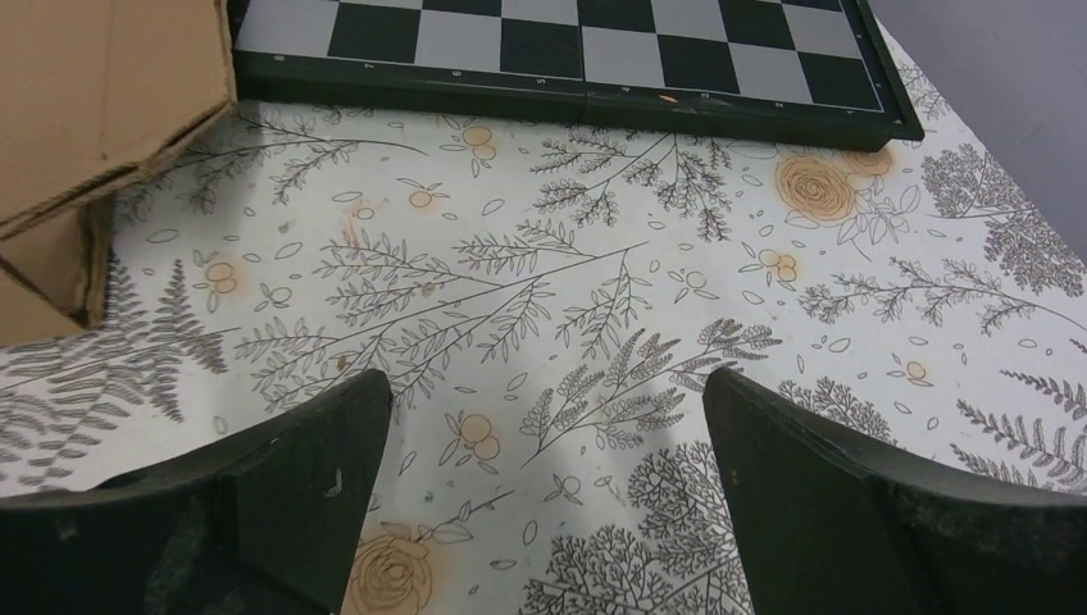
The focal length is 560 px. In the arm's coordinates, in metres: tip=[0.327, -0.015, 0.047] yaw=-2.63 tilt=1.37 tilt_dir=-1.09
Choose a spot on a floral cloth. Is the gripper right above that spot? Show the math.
Floral cloth: pixel (549, 268)
Where the gripper would land: (530, 428)
Gap right in the image ≈ 0.006 m
Gap up in the image ≈ 0.064 m
Image right, in the arm's axes = (cos(yaw), sin(yaw)) = (cos(-2.63), sin(-2.63)) = (-0.872, -0.490)
Image up, in the arm's axes = (-sin(yaw), cos(yaw)) = (0.490, -0.872)
Move = gap right · image right + gap up · image up = 0.006 · (-0.872, -0.490) + 0.064 · (0.490, -0.872) = (0.026, -0.059) m
Target = tip + move = (0.327, -0.015) + (0.026, -0.059) = (0.353, -0.074) m
Distance to move = √(0.026² + (-0.059)²) = 0.064 m
Lined up (within 0.02 m)? 0.064 ≥ 0.02, so no
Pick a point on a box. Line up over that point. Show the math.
Box: pixel (114, 64)
Where the gripper would land: (530, 428)
Gap right in the image ≈ -0.174 m
Gap up in the image ≈ 0.142 m
Image right, in the arm's axes = (cos(yaw), sin(yaw)) = (cos(-2.63), sin(-2.63)) = (-0.872, -0.490)
Image up, in the arm's axes = (-sin(yaw), cos(yaw)) = (0.490, -0.872)
Move = gap right · image right + gap up · image up = -0.174 · (-0.872, -0.490) + 0.142 · (0.490, -0.872) = (0.221, -0.039) m
Target = tip + move = (0.327, -0.015) + (0.221, -0.039) = (0.548, -0.054) m
Distance to move = √(0.221² + (-0.039)²) = 0.224 m
Lined up before moving (within 0.02 m)? 0.224 ≥ 0.02, so no
